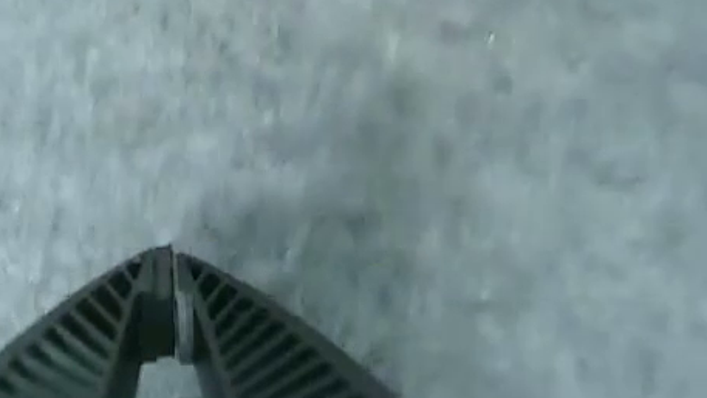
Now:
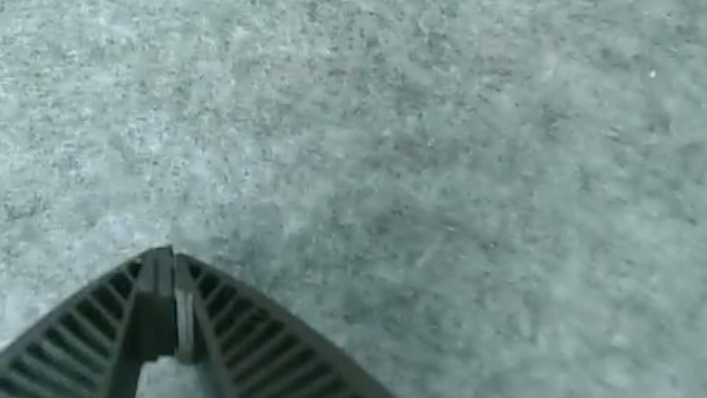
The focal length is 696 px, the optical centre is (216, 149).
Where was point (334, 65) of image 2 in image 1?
[191, 72]
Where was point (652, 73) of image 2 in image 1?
[490, 39]
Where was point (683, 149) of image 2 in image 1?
[525, 106]
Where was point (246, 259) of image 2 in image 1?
hidden
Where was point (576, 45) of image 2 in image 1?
[417, 23]
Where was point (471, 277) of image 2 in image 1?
[341, 258]
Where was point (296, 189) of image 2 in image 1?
[165, 199]
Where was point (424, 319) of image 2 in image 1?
[301, 305]
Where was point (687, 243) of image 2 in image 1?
[539, 194]
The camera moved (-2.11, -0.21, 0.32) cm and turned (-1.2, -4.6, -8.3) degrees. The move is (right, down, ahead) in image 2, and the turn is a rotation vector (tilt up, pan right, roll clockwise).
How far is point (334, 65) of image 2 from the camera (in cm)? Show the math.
In image 1: (191, 72)
Lens distortion: small
Without the rotation = (191, 72) rotated by (1.2, 4.6, 8.3) degrees = (259, 58)
Parallax in x = 259 - 334 = -75 px
Pixels from centre = 259 - 216 = 43 px
Depth = (focal length * move right - pixels from centre * move ahead) / parallax = (696 * (-2.11) - 43 * 0.32) / (-75) = (-1468.56 - 13.76) / (-75) = -1482.32 / (-75) = 19.8 cm
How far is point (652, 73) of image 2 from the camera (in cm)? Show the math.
In image 1: (490, 39)
Lens distortion: small
Without the rotation = (490, 39) rotated by (1.2, 4.6, 8.3) degrees = (572, 66)
Parallax in x = 572 - 652 = -80 px
Pixels from centre = 572 - 216 = 356 px
Depth = (focal length * move right - pixels from centre * move ahead) / parallax = (696 * (-2.11) - 356 * 0.32) / (-80) = (-1468.56 - 113.92) / (-80) = -1582.48 / (-80) = 19.8 cm
